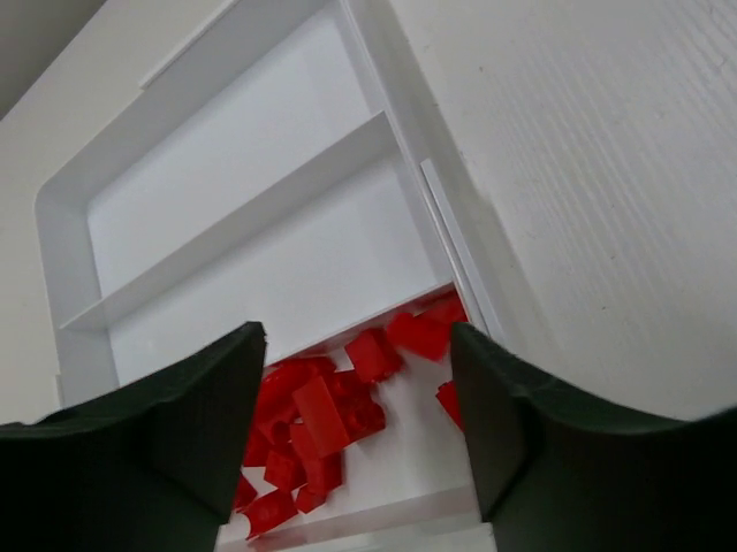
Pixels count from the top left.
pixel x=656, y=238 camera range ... 17.6 centimetres
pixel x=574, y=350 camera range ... 18.7 centimetres
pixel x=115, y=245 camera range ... 32.2 centimetres
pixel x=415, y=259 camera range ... 21.3 centimetres
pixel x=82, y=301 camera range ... 31.3 centimetres
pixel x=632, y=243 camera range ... 18.0 centimetres
